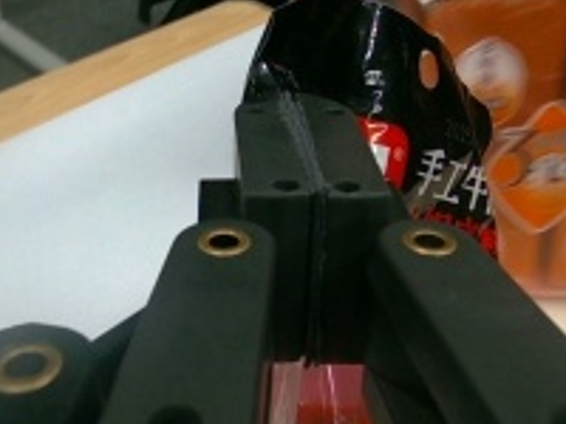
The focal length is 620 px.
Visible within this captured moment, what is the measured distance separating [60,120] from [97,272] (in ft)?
0.441

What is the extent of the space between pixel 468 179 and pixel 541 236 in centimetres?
16.3

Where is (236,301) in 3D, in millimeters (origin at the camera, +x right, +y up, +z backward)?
(-5, -10, -68)

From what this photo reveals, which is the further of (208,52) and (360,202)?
(208,52)

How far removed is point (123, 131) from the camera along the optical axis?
38.6cm

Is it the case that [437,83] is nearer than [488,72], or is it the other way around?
[437,83]

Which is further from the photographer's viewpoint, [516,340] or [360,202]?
[360,202]

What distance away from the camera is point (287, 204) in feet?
0.283

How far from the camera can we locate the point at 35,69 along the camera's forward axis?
1556 millimetres

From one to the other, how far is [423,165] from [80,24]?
5.937ft

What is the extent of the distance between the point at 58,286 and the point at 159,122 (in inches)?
5.68

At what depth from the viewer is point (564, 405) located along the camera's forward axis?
0.054 meters

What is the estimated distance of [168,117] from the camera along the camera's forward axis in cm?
40.5

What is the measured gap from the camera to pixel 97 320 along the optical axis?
28.2cm

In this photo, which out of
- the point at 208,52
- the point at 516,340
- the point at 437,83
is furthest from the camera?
the point at 208,52

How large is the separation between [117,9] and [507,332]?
197.1 centimetres

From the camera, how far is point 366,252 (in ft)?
0.287

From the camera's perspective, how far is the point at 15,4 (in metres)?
1.798

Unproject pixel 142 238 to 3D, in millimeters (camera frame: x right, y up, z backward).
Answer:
(-74, -14, -322)

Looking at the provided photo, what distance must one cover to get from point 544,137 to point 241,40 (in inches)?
11.27

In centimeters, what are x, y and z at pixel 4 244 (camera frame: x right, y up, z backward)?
(-14.2, -1.7, -30.7)

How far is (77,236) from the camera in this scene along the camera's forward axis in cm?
31.8

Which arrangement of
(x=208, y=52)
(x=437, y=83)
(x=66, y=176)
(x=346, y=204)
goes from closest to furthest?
(x=346, y=204) < (x=437, y=83) < (x=66, y=176) < (x=208, y=52)
